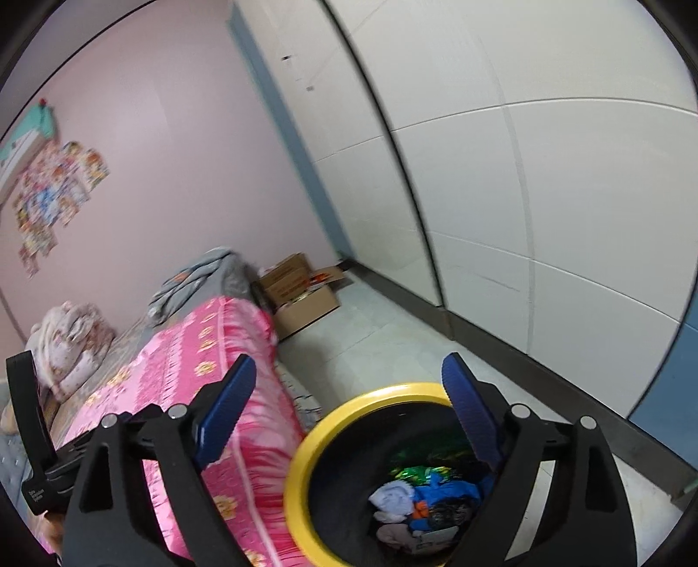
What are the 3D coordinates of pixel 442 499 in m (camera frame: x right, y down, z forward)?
(0.154, 0.362, 0.319)

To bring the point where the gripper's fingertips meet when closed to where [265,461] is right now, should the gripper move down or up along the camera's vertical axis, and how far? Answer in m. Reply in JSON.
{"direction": "down", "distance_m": 0.214}

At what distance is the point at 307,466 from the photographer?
0.279 m

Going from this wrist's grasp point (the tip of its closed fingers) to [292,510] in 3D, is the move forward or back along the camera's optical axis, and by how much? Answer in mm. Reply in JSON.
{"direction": "forward", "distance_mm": 92}

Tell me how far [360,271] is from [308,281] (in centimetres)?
32.6

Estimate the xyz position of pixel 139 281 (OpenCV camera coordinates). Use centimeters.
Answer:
(-146.0, -1.2, 143.6)

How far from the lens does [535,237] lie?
43.2 centimetres

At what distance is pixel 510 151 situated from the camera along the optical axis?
37.6cm

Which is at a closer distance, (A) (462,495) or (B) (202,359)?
(A) (462,495)

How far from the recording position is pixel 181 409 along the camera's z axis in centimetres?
6.9

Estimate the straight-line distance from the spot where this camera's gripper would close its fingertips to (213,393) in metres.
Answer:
0.069

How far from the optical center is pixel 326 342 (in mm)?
1389

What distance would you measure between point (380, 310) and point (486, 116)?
115.5cm

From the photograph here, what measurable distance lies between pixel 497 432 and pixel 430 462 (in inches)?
17.31

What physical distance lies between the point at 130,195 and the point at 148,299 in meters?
0.734

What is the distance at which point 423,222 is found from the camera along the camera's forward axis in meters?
0.776

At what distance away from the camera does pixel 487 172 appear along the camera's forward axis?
45.8cm

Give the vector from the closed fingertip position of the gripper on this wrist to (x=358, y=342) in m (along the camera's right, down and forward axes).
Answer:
(0.037, 0.252, 1.164)

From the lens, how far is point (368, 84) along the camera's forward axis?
22.92 inches

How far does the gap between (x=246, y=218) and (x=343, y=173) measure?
2.798 ft

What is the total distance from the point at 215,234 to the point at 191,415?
175.6cm

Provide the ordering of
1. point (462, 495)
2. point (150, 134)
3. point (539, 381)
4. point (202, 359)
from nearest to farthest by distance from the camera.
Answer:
point (462, 495), point (202, 359), point (539, 381), point (150, 134)

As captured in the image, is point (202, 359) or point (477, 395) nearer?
point (477, 395)

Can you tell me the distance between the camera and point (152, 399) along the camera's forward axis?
0.446m

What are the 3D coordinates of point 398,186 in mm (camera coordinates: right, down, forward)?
(149, -297, 781)

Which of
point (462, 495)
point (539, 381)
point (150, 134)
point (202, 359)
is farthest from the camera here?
point (150, 134)

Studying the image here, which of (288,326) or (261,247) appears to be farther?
(261,247)
